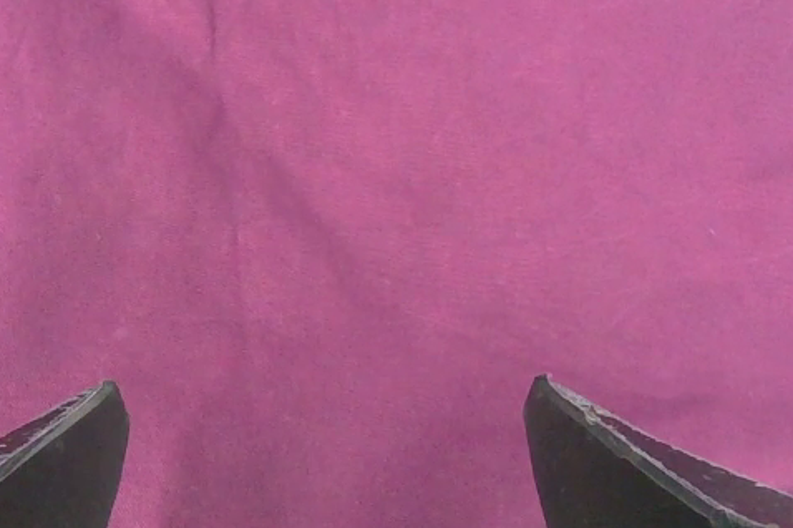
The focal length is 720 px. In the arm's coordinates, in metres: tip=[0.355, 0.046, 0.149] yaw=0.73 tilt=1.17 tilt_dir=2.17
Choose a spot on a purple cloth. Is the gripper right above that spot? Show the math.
Purple cloth: at (357, 166)
Where the gripper would land: (264, 429)
Error right in the image ≈ 0.035 m
Error up in the image ≈ 0.096 m
Image right, in the arm's axes = (cos(yaw), sin(yaw)) = (cos(0.73), sin(0.73)) = (0.745, 0.667)
Image up, in the arm's axes = (-sin(yaw), cos(yaw)) = (-0.667, 0.745)
Move = error right × image right + error up × image up = 0.035 × (0.745, 0.667) + 0.096 × (-0.667, 0.745) = (-0.038, 0.095) m
Target = tip + move = (0.355, 0.046) + (-0.038, 0.095) = (0.317, 0.141) m
Length of the move = √((-0.038)² + 0.095²) = 0.102 m
Lined up (within 0.02 m)? 0.102 ≥ 0.02, so no
